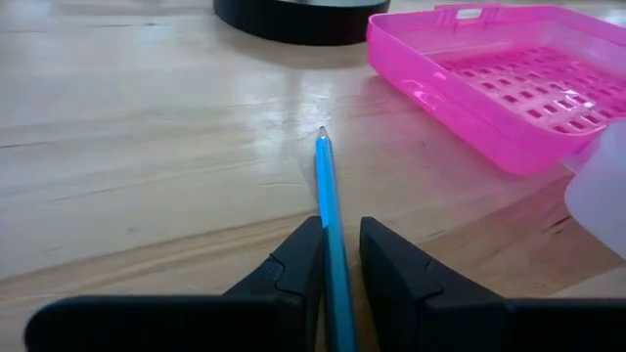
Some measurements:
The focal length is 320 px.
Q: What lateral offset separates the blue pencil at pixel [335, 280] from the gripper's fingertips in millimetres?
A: 5mm to the left
